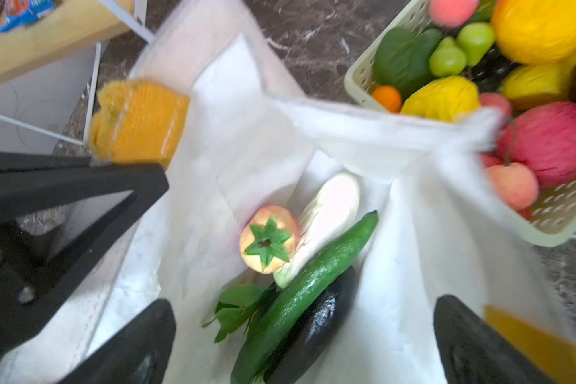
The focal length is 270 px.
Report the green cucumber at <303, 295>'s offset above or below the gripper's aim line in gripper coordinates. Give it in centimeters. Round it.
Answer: The TCP, moving up or down in the gripper's frame to center on the green cucumber at <303, 295>, needs to go 13 centimeters down.
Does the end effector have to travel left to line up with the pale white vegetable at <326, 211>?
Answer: No.
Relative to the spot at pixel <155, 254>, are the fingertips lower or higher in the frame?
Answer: In the frame, the fingertips appear lower than the spot at pixel <155, 254>.
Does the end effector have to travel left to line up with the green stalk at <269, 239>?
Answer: Yes.
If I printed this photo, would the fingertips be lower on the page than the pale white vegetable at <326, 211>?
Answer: Yes.
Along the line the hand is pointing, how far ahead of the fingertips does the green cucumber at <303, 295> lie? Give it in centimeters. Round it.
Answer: 11 centimeters more.
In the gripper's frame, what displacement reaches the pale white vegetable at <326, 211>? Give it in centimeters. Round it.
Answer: You'd move 2 centimeters to the right, 7 centimeters down and 15 centimeters forward.
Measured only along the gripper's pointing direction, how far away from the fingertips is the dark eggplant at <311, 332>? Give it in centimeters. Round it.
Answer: About 10 centimeters, forward only.
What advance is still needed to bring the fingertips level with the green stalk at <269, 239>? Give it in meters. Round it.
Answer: 0.12 meters.
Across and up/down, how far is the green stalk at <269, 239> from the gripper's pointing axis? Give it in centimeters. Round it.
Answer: The alignment correction needed for the green stalk at <269, 239> in the gripper's frame is 3 centimeters to the left and 8 centimeters down.
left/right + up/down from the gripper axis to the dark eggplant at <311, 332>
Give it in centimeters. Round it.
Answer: To line the gripper up with the dark eggplant at <311, 332> in its own frame, it should move 1 centimeter to the right and 16 centimeters down.
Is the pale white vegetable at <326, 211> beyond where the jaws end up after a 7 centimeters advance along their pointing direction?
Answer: Yes.
